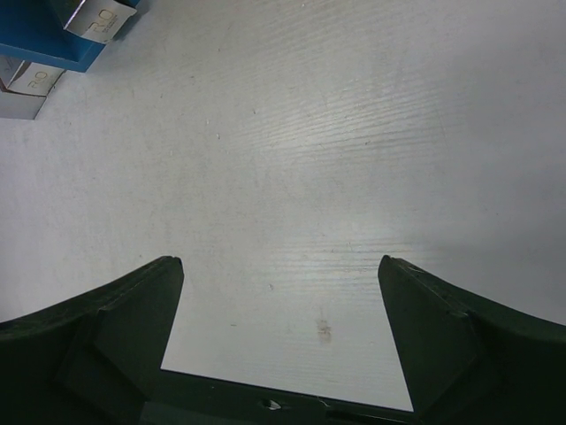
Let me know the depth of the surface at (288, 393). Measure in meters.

Roughly 0.297 m

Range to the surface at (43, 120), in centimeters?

Roughly 38.7 cm

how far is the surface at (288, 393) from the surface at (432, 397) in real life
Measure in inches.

Roughly 8.9 in

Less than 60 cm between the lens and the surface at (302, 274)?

Yes

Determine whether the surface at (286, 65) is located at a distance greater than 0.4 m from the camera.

No

